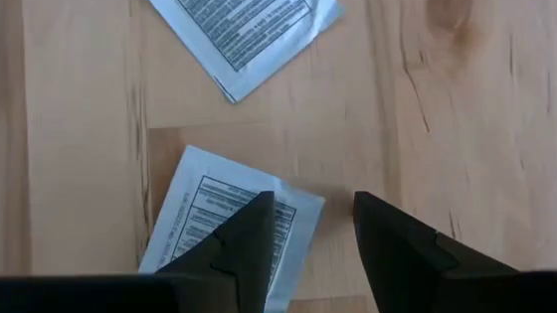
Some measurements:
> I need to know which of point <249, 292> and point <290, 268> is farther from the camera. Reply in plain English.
Farther: point <290, 268>
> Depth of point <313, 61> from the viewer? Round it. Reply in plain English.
Its depth is about 11 cm.
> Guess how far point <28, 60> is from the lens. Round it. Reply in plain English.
About 12 cm.
